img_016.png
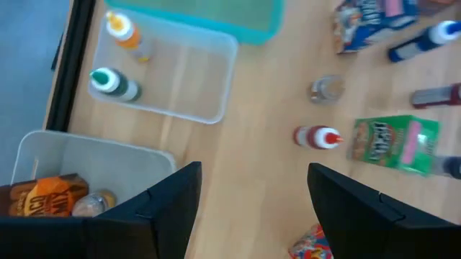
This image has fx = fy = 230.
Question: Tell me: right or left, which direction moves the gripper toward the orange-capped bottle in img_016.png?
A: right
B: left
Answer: B: left

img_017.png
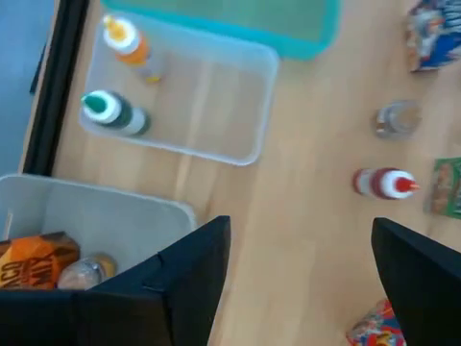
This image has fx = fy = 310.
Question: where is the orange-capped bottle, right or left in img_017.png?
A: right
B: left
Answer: B: left

